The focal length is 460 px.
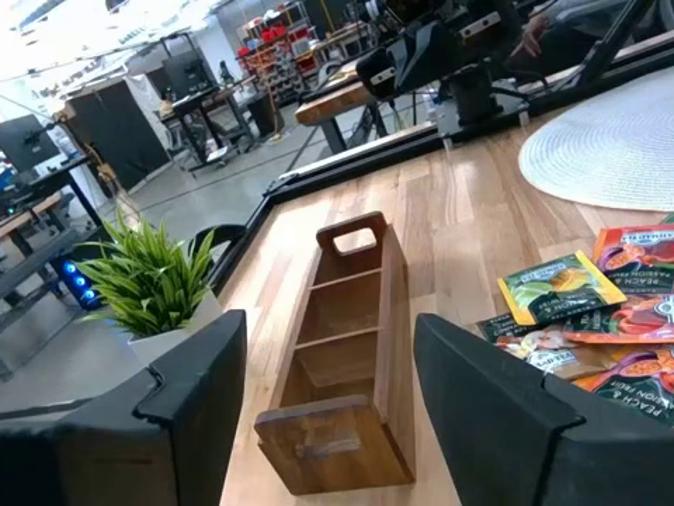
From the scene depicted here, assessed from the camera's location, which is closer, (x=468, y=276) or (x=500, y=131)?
(x=468, y=276)

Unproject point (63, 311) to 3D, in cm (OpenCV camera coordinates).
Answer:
(-228.0, 48.7, 359.4)

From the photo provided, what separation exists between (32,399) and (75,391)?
0.345 metres

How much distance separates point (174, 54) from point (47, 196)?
2.598 metres

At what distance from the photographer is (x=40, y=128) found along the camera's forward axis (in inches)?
163.02

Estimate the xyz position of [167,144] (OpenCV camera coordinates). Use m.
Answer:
(-2.135, -1.371, 5.573)

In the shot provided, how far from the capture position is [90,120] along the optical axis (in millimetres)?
5007

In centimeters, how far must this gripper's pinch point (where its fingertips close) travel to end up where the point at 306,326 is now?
25.1

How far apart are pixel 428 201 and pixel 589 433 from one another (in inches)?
20.34

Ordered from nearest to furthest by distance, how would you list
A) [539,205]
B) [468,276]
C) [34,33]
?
[468,276]
[539,205]
[34,33]

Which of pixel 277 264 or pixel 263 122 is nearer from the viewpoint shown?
pixel 277 264

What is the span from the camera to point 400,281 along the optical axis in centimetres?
39.7

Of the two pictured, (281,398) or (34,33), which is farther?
(34,33)

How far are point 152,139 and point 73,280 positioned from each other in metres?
2.602

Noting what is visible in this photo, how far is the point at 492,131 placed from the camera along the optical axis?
2.280 ft

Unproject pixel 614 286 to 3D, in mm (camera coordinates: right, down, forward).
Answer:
(187, 22, 322)

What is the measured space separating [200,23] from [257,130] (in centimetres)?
144.5

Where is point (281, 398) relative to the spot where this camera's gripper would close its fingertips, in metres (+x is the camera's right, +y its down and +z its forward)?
(-0.036, 0.072, 0.175)

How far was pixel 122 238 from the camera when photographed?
386 mm

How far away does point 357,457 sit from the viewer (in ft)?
0.844

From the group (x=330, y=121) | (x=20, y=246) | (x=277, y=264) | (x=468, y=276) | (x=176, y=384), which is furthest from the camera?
(x=20, y=246)

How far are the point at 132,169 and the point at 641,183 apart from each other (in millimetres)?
5600

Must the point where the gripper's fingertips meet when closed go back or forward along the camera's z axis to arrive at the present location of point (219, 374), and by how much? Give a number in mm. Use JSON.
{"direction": "back", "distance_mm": 34}

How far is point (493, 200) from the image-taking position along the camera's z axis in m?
0.499

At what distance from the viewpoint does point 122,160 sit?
517.7 cm

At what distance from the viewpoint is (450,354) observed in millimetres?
87

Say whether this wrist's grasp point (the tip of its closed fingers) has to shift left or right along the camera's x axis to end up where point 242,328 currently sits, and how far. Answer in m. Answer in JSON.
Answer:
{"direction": "left", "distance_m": 0.021}
